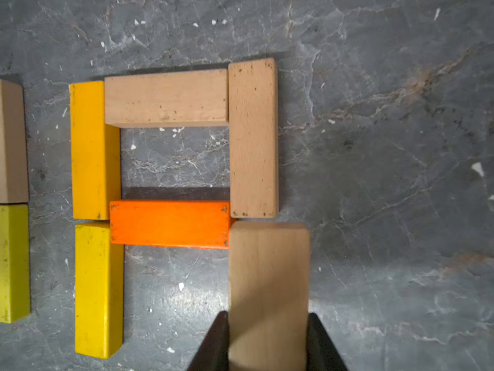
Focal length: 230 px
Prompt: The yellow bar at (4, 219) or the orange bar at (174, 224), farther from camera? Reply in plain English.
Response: Between the yellow bar at (4, 219) and the orange bar at (174, 224), the object deeper in the scene is the yellow bar.

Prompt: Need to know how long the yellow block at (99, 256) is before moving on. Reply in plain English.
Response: The actual length of the yellow block at (99, 256) is close to 9.3 centimeters.

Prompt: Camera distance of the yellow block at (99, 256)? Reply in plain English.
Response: The yellow block at (99, 256) sits 16.4 centimeters from the camera.

